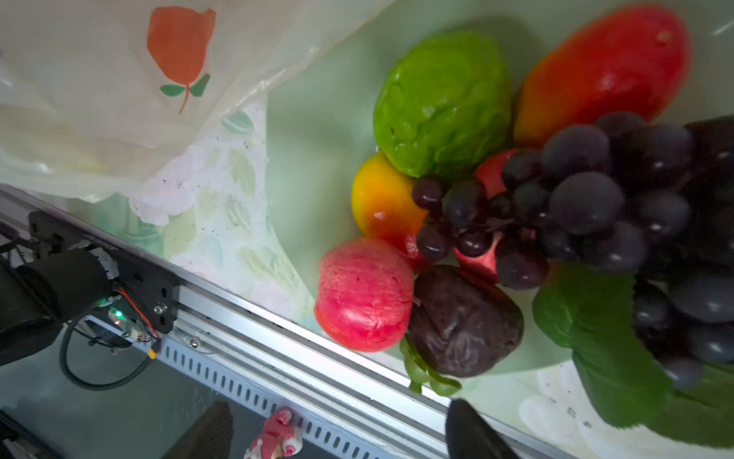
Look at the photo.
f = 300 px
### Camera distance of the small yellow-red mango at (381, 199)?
~18.5cm

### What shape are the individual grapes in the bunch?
The grapes are round to slightly oval.

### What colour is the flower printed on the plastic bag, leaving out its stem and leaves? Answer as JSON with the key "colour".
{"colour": "red-orange"}

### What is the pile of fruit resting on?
A pale green dish

